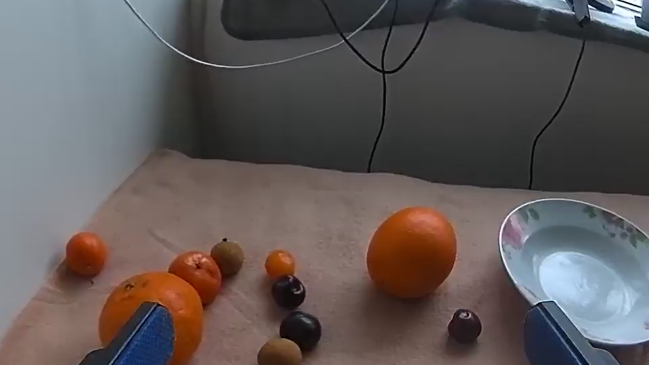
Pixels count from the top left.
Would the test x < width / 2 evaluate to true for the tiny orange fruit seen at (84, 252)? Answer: Yes.
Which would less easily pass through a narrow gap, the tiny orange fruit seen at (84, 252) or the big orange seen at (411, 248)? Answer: The big orange.
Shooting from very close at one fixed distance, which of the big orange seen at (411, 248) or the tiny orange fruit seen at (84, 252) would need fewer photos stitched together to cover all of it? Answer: The tiny orange fruit.
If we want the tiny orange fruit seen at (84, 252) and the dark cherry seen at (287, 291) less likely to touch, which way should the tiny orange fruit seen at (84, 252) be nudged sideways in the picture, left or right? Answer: Left.
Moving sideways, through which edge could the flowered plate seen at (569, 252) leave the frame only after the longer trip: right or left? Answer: Left.
